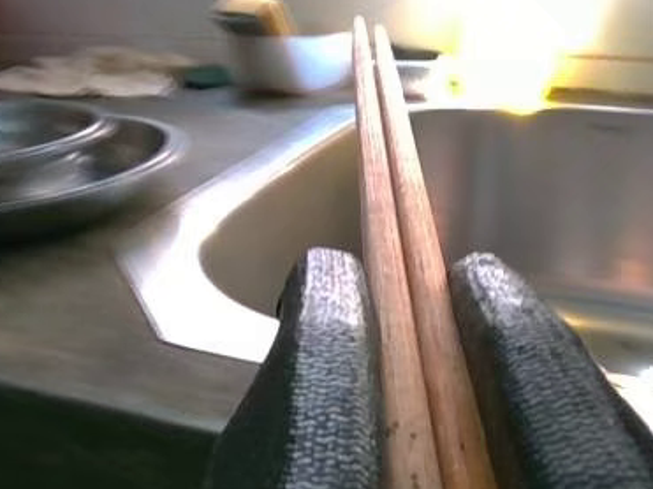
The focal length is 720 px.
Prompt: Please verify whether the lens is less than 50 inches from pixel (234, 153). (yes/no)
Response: Yes

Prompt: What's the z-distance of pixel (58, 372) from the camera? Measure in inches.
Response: 9.1 inches

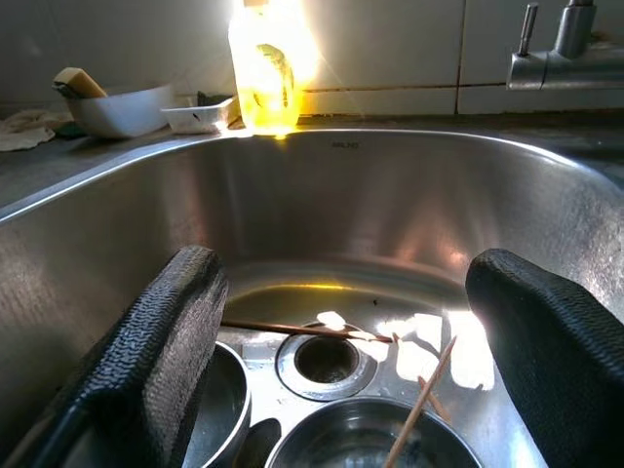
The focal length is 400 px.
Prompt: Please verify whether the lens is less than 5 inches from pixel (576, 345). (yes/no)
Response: Yes

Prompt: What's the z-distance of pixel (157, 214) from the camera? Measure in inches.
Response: 17.7 inches

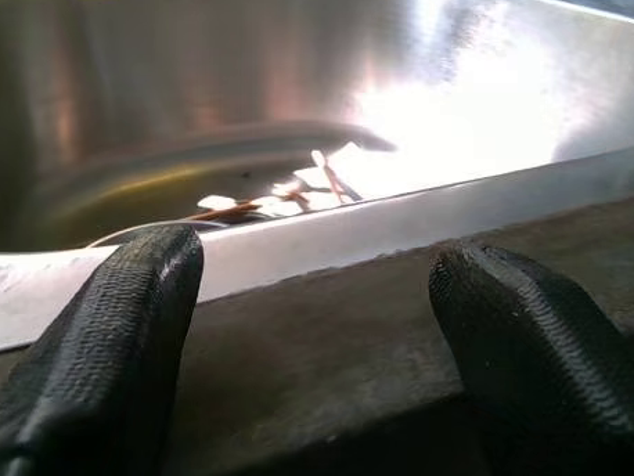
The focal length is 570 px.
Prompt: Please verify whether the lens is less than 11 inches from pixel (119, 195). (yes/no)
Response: No

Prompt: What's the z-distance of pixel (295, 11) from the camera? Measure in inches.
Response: 22.4 inches

